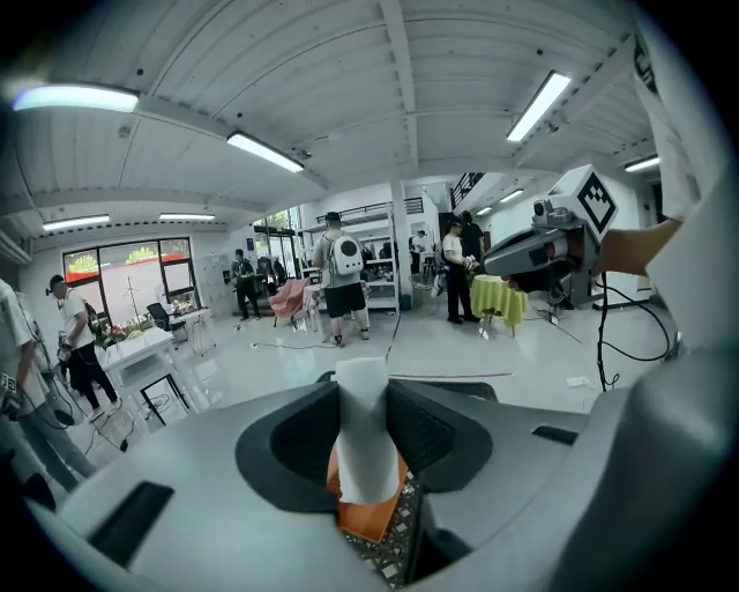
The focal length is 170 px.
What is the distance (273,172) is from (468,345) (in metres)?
4.02

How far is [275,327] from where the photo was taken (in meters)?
3.15

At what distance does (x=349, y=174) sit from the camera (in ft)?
10.20

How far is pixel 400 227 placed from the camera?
3256 millimetres

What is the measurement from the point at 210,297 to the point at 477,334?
595.2cm

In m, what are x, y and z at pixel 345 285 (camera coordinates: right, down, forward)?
(-0.226, -0.128, 2.005)

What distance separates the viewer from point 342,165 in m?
2.75

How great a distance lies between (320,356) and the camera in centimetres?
206.5

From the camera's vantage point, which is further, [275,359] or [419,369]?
[275,359]

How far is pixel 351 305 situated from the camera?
213.2 cm

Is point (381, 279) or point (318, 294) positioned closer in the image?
point (318, 294)

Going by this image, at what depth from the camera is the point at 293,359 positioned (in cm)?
204.5

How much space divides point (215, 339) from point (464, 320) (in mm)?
4530

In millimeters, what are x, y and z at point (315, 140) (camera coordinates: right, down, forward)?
(-641, -2021, 1771)

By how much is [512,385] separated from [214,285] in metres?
6.15

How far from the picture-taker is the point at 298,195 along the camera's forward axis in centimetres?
352.7

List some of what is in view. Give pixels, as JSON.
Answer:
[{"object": "orange box", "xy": [371, 519]}, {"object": "white cylinder", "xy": [367, 430]}]

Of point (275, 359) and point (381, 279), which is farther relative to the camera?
point (381, 279)
